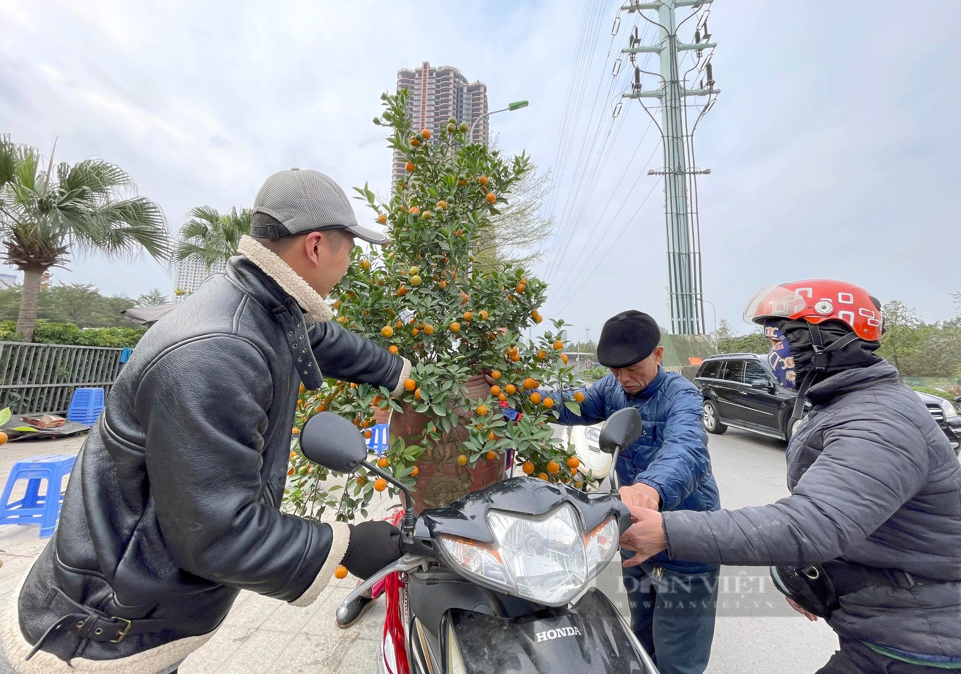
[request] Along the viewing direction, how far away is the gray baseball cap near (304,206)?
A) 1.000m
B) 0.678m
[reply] A
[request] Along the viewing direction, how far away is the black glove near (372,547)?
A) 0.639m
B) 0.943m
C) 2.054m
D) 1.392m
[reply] B
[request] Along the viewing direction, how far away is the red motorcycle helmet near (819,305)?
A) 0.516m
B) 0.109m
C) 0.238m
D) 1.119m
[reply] D
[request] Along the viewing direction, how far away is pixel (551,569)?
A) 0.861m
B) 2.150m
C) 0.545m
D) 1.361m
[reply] A
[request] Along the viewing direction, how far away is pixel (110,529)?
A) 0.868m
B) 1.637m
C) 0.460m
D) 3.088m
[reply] A
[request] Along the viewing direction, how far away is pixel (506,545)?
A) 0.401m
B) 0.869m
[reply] B
